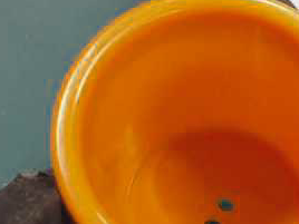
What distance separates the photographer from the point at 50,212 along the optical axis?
4.55 inches

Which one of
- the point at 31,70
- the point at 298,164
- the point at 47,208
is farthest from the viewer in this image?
the point at 31,70

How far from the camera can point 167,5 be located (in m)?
0.135

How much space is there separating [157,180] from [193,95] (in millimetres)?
22

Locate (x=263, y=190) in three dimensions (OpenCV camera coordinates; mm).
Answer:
(26, 18, 161)

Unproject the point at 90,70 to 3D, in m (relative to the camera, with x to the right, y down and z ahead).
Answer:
(-0.010, -0.007, 0.129)

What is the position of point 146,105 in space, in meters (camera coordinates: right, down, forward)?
(-0.001, -0.001, 0.151)

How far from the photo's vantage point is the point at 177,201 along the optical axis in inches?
6.43

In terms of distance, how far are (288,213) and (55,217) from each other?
0.202 ft

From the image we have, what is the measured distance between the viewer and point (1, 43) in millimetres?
207

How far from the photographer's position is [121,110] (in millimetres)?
145

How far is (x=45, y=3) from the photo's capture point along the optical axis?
211 millimetres

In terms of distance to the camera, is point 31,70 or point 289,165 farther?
point 31,70

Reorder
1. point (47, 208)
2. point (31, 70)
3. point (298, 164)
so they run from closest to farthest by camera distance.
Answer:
point (47, 208)
point (298, 164)
point (31, 70)

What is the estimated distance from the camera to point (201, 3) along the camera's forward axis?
13.4 centimetres

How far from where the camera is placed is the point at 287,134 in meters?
0.153

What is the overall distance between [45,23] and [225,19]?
86 mm

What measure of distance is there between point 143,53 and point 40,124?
66 millimetres

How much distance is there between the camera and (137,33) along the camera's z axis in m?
0.134

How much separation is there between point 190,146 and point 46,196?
52 mm

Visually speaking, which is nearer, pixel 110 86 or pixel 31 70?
pixel 110 86

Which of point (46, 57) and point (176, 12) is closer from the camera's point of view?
point (176, 12)

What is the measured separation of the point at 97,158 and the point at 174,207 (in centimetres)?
3.4
